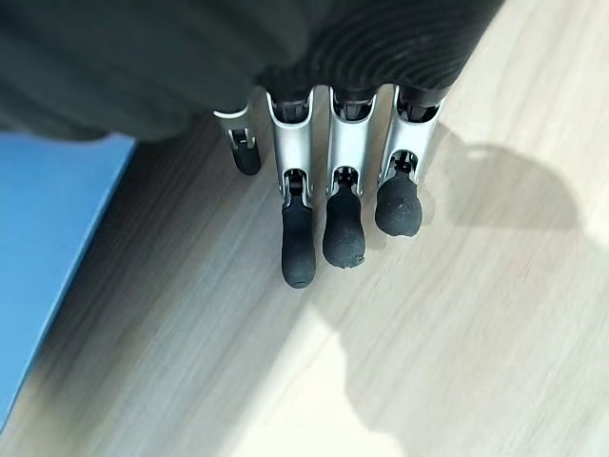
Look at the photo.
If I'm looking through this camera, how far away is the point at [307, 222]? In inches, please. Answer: About 5.4 in from the camera.
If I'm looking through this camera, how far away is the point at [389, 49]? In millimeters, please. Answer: About 62 mm.
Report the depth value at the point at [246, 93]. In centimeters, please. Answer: Roughly 6.4 cm from the viewpoint.
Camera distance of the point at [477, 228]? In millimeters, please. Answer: Maybe 136 mm.
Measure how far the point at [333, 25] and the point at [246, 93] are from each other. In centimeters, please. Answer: My estimate is 2.1 cm.
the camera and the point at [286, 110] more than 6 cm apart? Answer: Yep.
